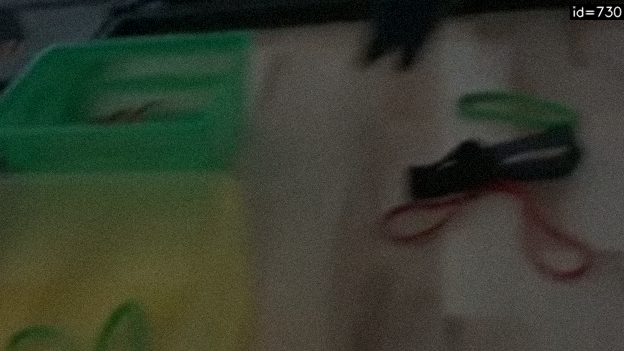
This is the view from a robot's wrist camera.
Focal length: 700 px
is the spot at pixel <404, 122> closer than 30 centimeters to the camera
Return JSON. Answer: {"result": false}
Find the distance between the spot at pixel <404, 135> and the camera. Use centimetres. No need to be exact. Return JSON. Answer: {"result_cm": 45}
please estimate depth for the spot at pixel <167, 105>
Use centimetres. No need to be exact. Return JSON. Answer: {"result_cm": 50}
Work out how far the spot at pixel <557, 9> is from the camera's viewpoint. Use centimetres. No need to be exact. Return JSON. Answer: {"result_cm": 56}
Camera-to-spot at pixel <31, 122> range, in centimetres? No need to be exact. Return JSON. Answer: {"result_cm": 46}
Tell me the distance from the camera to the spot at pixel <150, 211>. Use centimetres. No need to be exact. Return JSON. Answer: {"result_cm": 34}
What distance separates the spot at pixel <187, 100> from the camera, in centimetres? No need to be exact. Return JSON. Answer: {"result_cm": 50}
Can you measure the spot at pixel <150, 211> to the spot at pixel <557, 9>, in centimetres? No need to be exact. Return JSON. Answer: {"result_cm": 37}
